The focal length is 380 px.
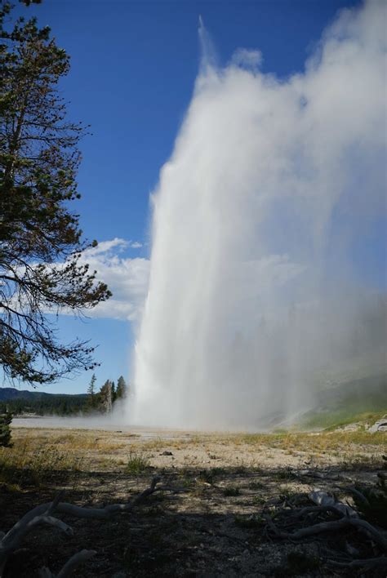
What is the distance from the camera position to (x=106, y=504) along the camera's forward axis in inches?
299

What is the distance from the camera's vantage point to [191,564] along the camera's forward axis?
5.08 meters

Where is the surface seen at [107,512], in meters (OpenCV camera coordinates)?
(-1.13, 2.93, 4.98)

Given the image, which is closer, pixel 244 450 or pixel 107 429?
pixel 244 450

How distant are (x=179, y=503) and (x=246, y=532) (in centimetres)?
220

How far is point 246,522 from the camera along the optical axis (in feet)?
21.4

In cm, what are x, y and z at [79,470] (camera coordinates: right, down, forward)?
(-348, 555, 1161)

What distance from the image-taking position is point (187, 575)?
4.73 meters

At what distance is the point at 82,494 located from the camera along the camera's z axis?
850cm

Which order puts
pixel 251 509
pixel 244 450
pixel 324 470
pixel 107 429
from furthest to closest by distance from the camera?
pixel 107 429
pixel 244 450
pixel 324 470
pixel 251 509

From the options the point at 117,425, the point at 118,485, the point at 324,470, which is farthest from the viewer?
the point at 117,425

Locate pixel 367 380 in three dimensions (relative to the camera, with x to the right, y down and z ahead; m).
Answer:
(28.04, 14.64, 61.09)

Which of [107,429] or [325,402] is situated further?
[325,402]

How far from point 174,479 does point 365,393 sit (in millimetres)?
51227

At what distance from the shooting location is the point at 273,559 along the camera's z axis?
520cm

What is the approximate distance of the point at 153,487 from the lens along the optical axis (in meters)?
6.02

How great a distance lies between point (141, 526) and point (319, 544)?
290 cm

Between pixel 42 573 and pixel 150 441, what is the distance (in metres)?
21.0

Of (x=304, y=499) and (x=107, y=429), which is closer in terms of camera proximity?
(x=304, y=499)

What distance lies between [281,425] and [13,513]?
4780 centimetres

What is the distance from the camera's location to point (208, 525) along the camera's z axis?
662cm

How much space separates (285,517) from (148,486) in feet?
13.5

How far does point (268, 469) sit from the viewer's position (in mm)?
12750
